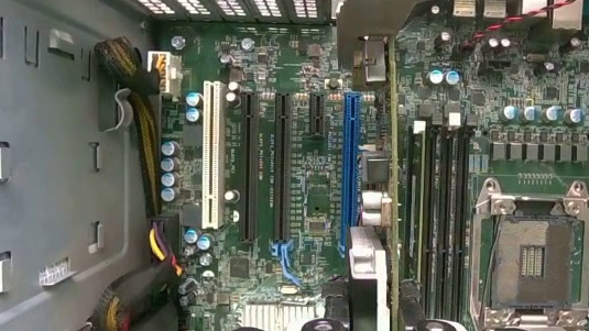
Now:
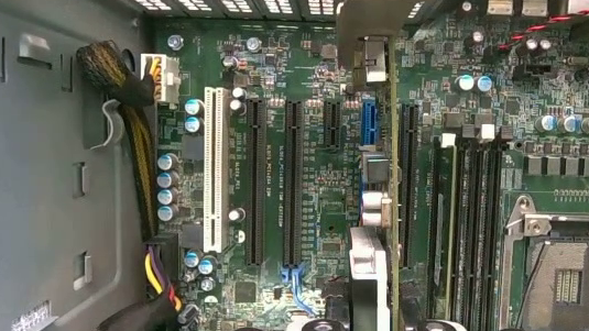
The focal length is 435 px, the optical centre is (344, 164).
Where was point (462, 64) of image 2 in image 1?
[433, 61]
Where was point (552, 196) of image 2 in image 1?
[515, 179]
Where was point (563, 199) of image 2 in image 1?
[526, 182]
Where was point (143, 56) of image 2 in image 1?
[150, 53]
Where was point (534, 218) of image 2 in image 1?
[500, 198]
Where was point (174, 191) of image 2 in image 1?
[176, 175]
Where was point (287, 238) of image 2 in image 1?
[277, 217]
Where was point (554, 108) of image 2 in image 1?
[516, 100]
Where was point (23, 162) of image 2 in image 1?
[51, 135]
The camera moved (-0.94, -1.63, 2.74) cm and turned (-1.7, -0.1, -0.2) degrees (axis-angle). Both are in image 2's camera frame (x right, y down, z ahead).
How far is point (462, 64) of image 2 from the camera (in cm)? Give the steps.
Match in image 1: (433, 61)
Lens distortion: small
Without the rotation = (433, 61) rotated by (1.7, 0.1, 0.2) degrees = (435, 48)
Shift in x = 435 - 462 = -27 px
Pixels from centre = 435 - 344 = 91 px
Depth = (focal length * move right - pixels from centre * move ahead) / shift = (435 * (-0.94) - 91 * 2.74) / (-27) = (-408.9 - 249.34) / (-27) = -658.24 / (-27) = 24.4 cm
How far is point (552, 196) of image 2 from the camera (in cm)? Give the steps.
Match in image 1: (515, 179)
Lens distortion: small
Without the rotation = (515, 179) rotated by (1.7, 0.1, 0.2) degrees = (516, 167)
Shift in x = 516 - 552 = -36 px
Pixels from centre = 516 - 344 = 172 px
Depth = (focal length * move right - pixels from centre * move ahead) / shift = (435 * (-0.94) - 172 * 2.74) / (-36) = (-408.9 - 471.28) / (-36) = -880.18 / (-36) = 24.4 cm
